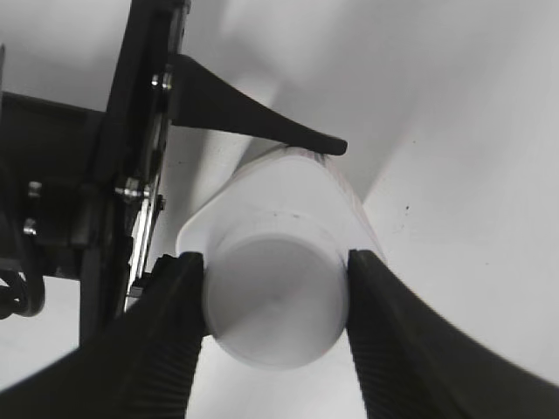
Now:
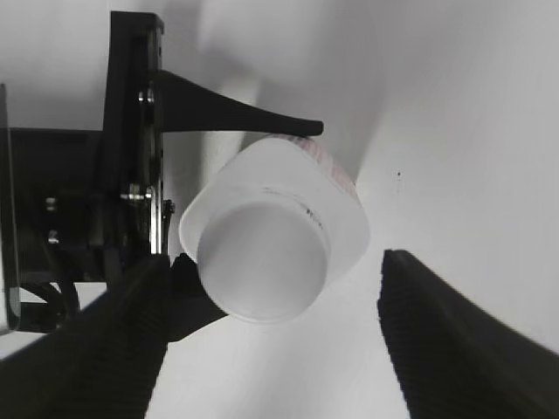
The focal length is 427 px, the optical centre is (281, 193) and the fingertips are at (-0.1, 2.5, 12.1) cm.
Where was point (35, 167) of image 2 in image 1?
[22, 143]
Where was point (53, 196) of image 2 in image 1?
[38, 181]
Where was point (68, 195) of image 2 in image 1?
[56, 184]
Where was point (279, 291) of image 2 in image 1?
[287, 338]
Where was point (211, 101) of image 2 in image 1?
[233, 102]
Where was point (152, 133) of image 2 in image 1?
[159, 122]
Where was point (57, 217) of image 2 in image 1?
[39, 207]
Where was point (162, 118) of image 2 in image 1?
[177, 110]
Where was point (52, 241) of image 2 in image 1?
[28, 231]
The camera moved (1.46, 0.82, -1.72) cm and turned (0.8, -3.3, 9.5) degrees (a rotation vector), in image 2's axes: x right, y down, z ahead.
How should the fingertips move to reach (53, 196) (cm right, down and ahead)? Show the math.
Match in image 1: (38, 181)
Lens distortion: small
Without the rotation = (38, 181) rotated by (-0.8, 3.3, -9.5) degrees = (71, 224)
Shift in y = 224 - 196 = 28 px
Pixels from centre = 224 - 193 = 31 px
Depth = (focal length * move down - pixels from centre * move ahead) / shift = (427 * 0.82 - 31 * (-1.72)) / 28 = (350.14 - (-53.32)) / 28 = 403.46 / 28 = 14.4 cm
Right of the camera = (x - centre x) * depth / focal length = (53 - 281) * 14.4 / 427 = -7.7 cm
Down from the camera = (y - centre y) * depth / focal length = (196 - 193) * 14.4 / 427 = 0.1 cm
Offset = (right, down, depth) - fingertips = (-7.7, 0.1, 14.4) - (-0.1, 2.5, 12.1) = (-7.6, -2.4, 2.3) cm
Between the fingers? no
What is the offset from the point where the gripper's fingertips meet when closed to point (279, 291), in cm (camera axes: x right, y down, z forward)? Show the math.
Match in image 1: (287, 338)
Lens distortion: small
Without the rotation = (287, 338) rotated by (-0.8, 3.3, -9.5) degrees = (336, 340)
Shift in x = 336 - 279 = 57 px
Pixels from centre = 336 - 281 = 55 px
Depth = (focal length * move right - pixels from centre * move ahead) / shift = (427 * 1.46 - 55 * (-1.72)) / 57 = (623.42 - (-94.6)) / 57 = 718.02 / 57 = 12.6 cm
Right of the camera = (x - centre x) * depth / focal length = (279 - 281) * 12.6 / 427 = -0.1 cm
Down from the camera = (y - centre y) * depth / focal length = (291 - 193) * 12.6 / 427 = 2.9 cm
Offset = (right, down, depth) - fingertips = (-0.1, 2.9, 12.6) - (-0.1, 2.5, 12.1) = (0.0, 0.4, 0.5) cm
Between the fingers? yes
